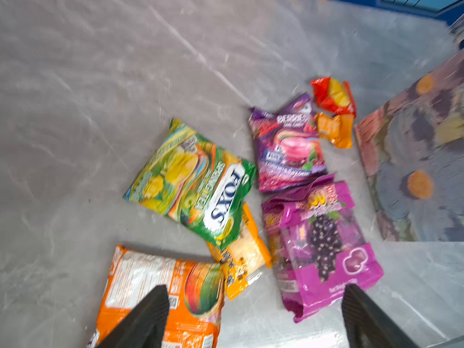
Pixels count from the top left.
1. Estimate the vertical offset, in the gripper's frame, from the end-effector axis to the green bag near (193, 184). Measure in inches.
The TCP, moving up or down in the tool frame to center on the green bag near (193, 184), needs to go 2.7in down.
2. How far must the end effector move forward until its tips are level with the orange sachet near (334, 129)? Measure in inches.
Around 13.7in to go.
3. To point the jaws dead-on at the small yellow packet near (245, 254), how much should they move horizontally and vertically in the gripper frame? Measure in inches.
It's 0.5in to the left and 6.1in down.
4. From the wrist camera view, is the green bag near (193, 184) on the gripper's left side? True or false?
True.
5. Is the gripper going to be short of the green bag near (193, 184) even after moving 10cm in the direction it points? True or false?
True.
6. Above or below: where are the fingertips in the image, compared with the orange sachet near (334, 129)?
The fingertips appear below the orange sachet near (334, 129) in the image.
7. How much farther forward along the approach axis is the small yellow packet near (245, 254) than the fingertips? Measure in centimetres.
17.2cm or so.
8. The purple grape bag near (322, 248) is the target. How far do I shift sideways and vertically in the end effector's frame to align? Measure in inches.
Move the gripper 3.6in to the right and 5.4in down.
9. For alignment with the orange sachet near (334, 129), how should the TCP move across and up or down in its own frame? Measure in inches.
To center the orange sachet near (334, 129) on the tool axis, the gripper moves 6.0in to the right and 1.5in down.
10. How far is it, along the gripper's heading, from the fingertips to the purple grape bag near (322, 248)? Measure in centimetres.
Estimated 16.4cm.
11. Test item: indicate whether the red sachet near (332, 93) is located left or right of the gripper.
I'm going with right.
